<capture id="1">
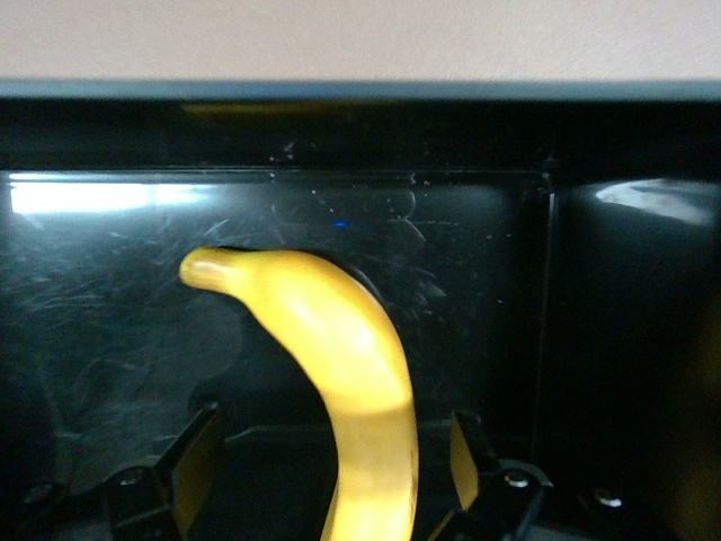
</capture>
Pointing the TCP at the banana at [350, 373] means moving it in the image up.
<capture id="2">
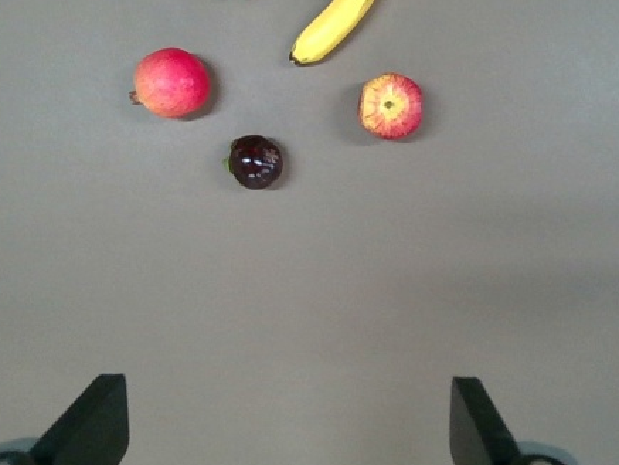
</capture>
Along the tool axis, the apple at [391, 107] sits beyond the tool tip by 41.5 cm.
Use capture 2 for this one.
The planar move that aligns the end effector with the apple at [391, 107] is 8.0 cm to the right and 12.0 cm up.
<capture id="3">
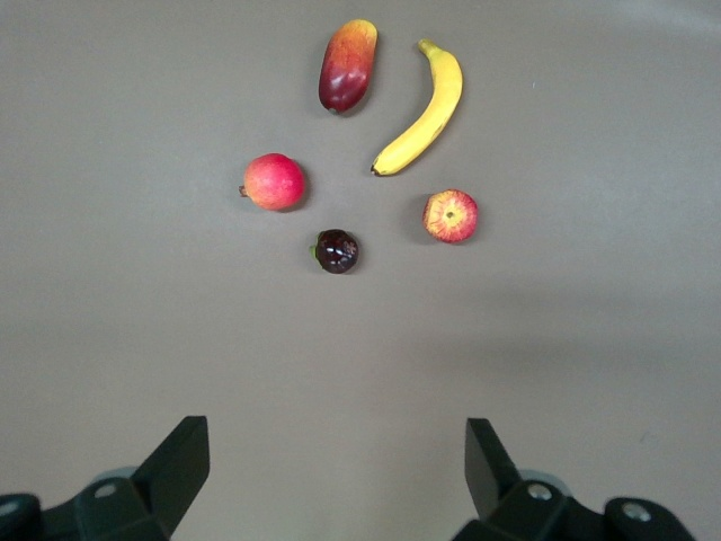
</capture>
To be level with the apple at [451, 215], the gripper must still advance 40.3 cm.
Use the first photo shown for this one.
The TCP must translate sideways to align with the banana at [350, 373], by 0.6 cm to the right.
